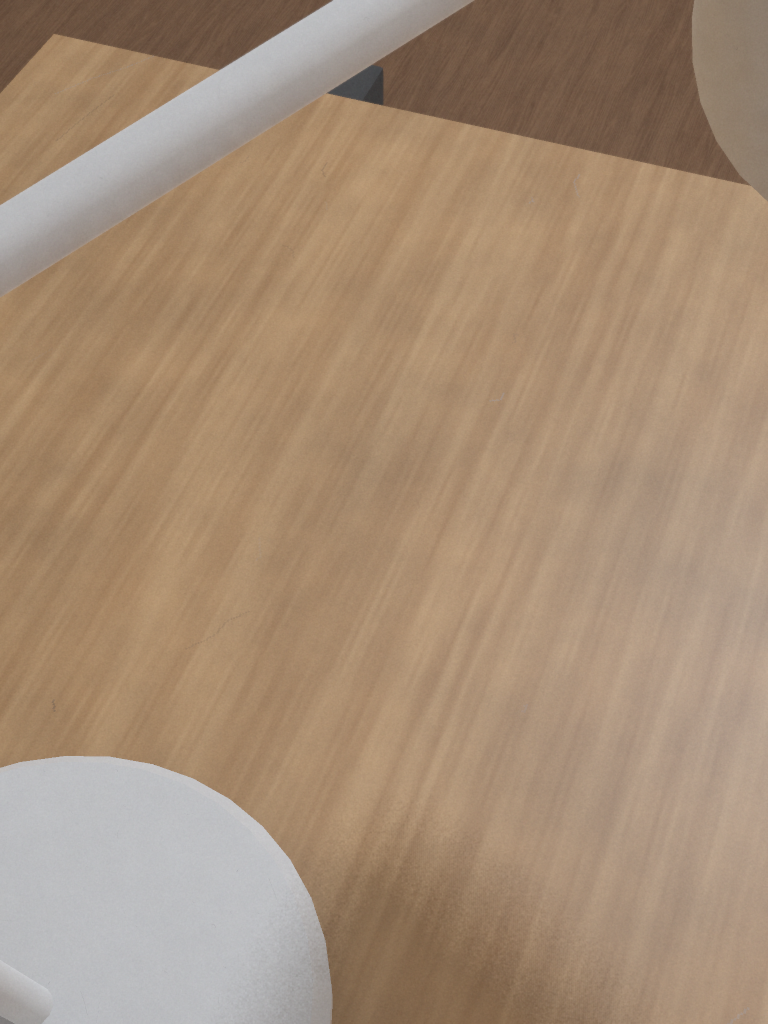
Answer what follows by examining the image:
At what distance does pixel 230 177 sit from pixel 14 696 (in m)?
0.28

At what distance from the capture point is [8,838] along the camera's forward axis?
44.6 cm

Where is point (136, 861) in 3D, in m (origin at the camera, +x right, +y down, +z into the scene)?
(-0.073, 0.103, 0.441)

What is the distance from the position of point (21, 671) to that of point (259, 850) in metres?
0.12

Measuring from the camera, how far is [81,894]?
434 millimetres

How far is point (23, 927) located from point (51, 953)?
0.039ft

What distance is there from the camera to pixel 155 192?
9.46 inches

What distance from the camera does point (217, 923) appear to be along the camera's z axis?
42.8cm

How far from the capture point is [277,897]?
433 millimetres

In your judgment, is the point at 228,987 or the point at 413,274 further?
the point at 413,274

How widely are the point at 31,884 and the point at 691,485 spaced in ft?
0.90

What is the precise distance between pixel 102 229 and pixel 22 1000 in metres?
0.24

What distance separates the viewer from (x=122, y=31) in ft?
6.85

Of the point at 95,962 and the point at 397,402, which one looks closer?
the point at 95,962

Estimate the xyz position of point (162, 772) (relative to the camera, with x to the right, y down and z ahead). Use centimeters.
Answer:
(-6.8, 8.0, 46.2)

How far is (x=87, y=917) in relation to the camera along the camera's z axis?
43.0 cm

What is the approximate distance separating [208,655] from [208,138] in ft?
0.96

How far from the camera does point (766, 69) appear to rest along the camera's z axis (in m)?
0.32

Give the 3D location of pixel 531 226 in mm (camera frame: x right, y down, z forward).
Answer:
(64, -124, 650)

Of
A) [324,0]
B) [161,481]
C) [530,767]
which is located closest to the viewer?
[530,767]

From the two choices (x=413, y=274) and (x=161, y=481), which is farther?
(x=413, y=274)

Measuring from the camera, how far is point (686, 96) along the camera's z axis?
77.98 inches

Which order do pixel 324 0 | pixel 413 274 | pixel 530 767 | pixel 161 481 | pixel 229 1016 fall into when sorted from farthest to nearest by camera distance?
pixel 324 0 > pixel 413 274 > pixel 161 481 > pixel 530 767 > pixel 229 1016
